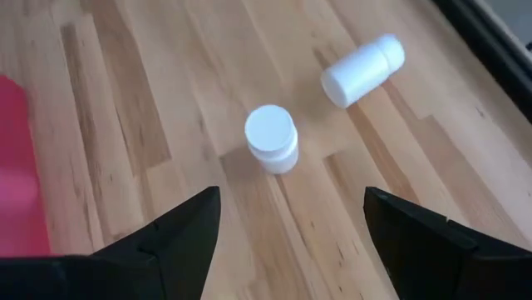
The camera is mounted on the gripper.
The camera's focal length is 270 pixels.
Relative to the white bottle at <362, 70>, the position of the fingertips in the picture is lower.
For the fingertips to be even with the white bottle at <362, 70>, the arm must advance 14.8 cm.
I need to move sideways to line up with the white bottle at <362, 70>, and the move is 6.9 cm to the right.
